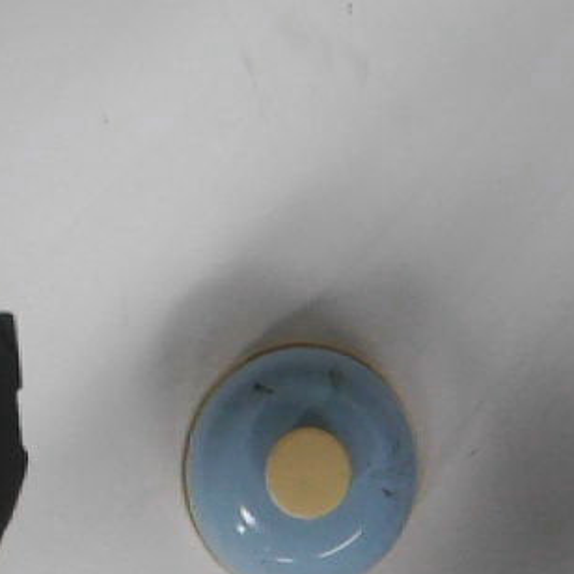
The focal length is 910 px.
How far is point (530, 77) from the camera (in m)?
0.287
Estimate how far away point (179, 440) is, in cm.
25.3
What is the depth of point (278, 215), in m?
0.269
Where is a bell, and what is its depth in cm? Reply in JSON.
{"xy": [304, 466], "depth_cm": 21.6}
